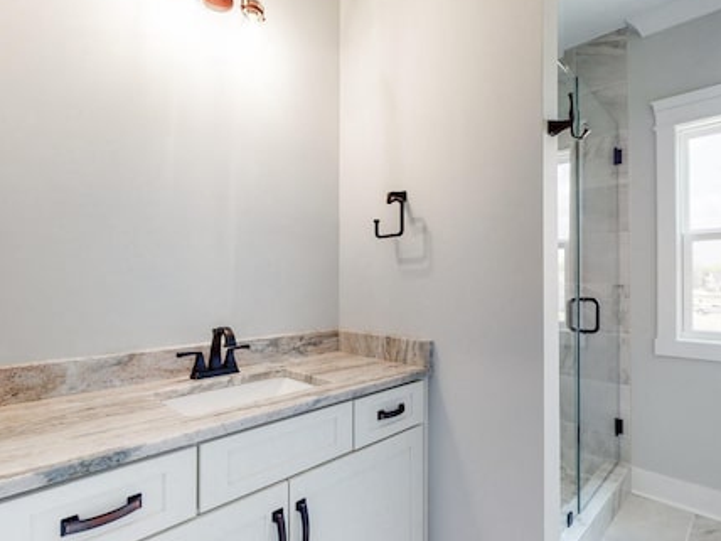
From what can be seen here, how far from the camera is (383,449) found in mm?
1544

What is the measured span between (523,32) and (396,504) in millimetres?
1741

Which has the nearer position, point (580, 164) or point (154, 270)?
point (154, 270)

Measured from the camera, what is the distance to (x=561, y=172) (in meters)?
2.05

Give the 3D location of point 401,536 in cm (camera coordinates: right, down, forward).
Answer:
(16, 99, 159)

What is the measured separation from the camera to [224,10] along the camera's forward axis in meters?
1.78

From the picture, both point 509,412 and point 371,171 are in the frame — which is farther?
point 371,171

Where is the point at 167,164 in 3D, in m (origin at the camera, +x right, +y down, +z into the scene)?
(-0.69, -0.38, 1.66)

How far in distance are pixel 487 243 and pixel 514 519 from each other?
3.25ft

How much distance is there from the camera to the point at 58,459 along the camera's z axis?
0.96 meters

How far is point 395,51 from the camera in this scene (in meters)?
1.90

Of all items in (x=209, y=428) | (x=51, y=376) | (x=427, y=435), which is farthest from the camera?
(x=427, y=435)

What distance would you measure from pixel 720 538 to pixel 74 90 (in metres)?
3.27

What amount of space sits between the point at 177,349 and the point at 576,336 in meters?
1.89

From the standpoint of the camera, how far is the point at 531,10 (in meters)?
1.45

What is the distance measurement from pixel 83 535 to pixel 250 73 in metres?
1.65

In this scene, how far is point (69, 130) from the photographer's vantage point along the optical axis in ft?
4.87

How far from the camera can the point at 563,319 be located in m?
2.18

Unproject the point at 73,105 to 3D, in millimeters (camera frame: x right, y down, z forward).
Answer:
(-898, -521, 1489)

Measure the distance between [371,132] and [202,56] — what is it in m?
0.73

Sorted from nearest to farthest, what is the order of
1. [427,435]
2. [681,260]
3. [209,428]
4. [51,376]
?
[209,428] < [51,376] < [427,435] < [681,260]

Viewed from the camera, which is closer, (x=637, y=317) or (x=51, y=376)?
(x=51, y=376)

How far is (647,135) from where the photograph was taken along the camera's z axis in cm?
240
